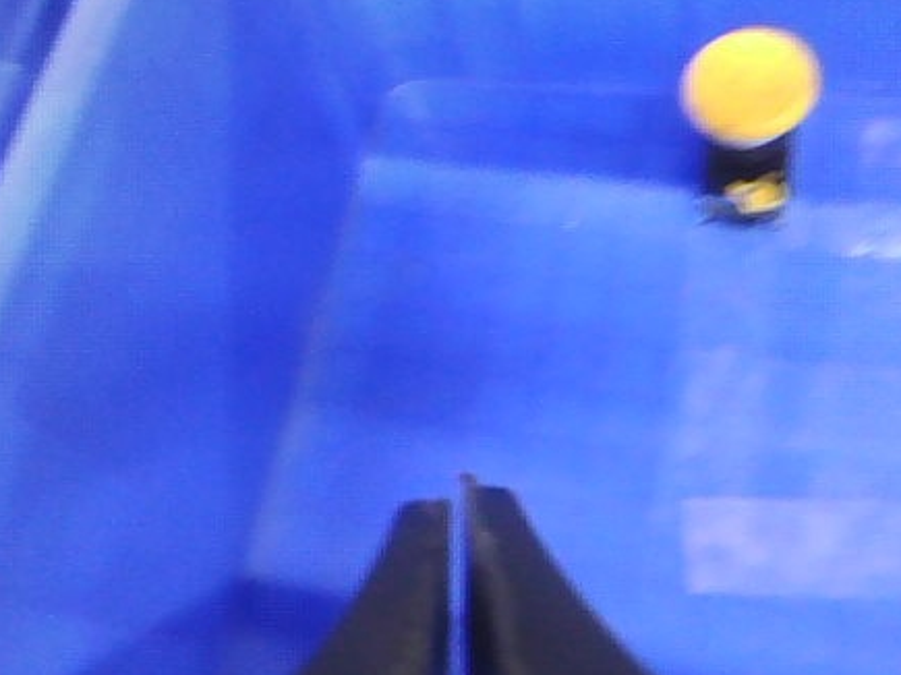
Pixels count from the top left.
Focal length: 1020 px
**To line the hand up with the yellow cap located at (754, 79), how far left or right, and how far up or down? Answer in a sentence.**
Before approaching the yellow cap located at (754, 79), the arm must first move 93 mm right and 22 mm up.

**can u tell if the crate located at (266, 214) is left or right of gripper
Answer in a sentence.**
With the gripper as reference, the crate located at (266, 214) sits to the left.

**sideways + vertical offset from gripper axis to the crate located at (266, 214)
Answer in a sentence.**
The in-plane displacement from the gripper axis to the crate located at (266, 214) amounts to 65 mm left and 28 mm down.

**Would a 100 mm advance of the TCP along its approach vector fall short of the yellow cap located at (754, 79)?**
yep

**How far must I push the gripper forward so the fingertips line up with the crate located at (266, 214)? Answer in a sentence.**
The axial distance from the jaws to the crate located at (266, 214) is 245 mm.

